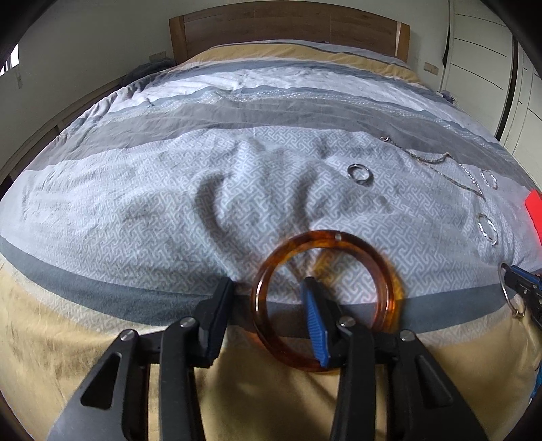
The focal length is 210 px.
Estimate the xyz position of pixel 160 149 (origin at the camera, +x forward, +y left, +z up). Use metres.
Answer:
(0.197, 0.120, 0.088)

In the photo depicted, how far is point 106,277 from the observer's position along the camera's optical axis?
100 mm

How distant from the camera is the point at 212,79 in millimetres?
460

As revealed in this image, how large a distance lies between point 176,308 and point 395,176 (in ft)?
0.62

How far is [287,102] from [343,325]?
308mm

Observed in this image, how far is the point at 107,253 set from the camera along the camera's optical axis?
0.363ft

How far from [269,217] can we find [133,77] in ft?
5.83

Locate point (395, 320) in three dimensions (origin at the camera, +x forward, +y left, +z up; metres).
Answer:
(0.083, -0.064, -0.046)

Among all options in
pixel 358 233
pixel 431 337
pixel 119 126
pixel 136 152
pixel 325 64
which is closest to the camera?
pixel 431 337

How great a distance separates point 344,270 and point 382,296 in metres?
0.03

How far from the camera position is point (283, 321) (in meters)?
0.09

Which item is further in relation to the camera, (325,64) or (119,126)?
(325,64)

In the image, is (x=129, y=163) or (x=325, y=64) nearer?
(x=129, y=163)

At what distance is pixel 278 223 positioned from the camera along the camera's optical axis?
12.1 centimetres

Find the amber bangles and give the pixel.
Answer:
(322, 299)

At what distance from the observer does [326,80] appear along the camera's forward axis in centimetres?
44.2

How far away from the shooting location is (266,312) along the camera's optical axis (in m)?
0.09

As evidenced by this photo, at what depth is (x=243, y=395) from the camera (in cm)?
6.7
